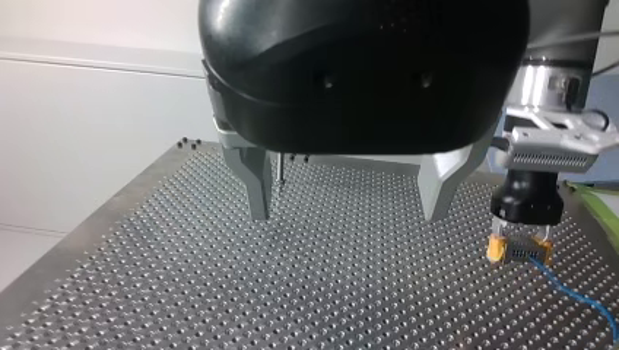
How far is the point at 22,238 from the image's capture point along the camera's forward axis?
1.781 m

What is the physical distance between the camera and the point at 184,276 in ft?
1.835

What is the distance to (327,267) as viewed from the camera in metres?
0.595

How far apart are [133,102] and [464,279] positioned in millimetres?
1249

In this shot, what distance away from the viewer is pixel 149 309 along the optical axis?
503 millimetres

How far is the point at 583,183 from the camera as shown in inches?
36.27

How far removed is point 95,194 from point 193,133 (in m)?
0.493

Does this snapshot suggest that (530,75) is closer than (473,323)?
Yes

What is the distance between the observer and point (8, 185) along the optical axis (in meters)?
1.697

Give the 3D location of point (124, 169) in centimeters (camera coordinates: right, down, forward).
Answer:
(-68.2, -6.9, 160.0)

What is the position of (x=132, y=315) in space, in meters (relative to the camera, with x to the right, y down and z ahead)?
(-0.202, 0.141, 0.494)

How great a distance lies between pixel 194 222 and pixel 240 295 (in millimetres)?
185

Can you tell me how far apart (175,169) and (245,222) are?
9.18 inches

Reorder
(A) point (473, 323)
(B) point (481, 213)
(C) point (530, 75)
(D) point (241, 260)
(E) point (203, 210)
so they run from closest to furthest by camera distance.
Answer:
1. (C) point (530, 75)
2. (A) point (473, 323)
3. (D) point (241, 260)
4. (E) point (203, 210)
5. (B) point (481, 213)

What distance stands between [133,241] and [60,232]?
1.376 meters

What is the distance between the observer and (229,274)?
1.865ft

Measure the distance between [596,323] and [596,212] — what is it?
0.330 metres

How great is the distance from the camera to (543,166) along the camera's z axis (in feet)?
1.329

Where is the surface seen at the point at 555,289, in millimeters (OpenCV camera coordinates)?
(318, 133, 588)

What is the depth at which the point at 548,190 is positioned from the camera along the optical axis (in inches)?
18.33

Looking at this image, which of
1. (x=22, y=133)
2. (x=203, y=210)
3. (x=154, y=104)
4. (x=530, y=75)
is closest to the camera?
(x=530, y=75)

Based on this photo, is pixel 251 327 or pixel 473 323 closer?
pixel 251 327

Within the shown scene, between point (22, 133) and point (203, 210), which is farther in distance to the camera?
point (22, 133)
